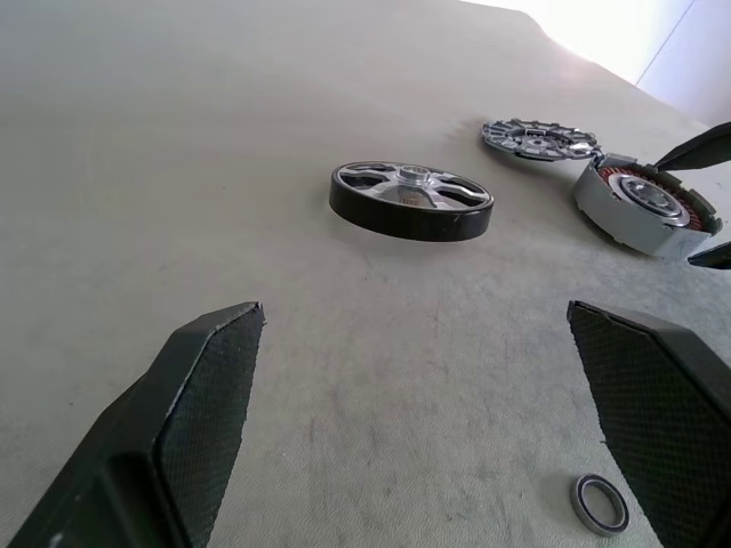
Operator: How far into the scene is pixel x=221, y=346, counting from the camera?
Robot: 80 millimeters
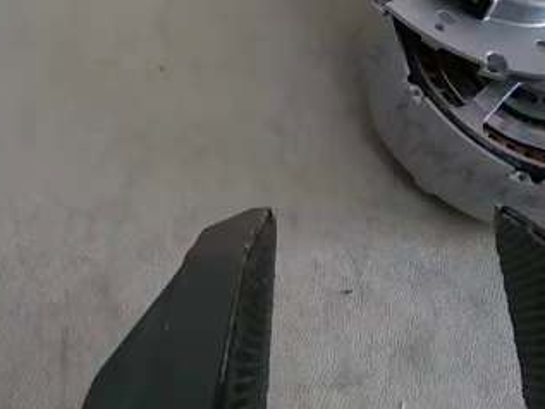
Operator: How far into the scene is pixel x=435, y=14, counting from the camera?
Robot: 171 millimeters
